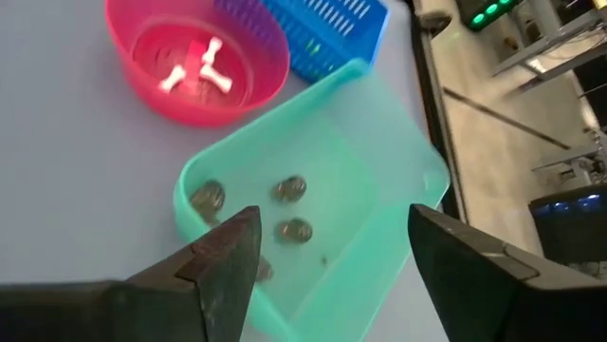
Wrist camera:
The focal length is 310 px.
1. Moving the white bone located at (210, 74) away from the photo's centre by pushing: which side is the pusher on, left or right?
Right
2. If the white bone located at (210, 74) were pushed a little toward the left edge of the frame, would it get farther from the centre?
Yes
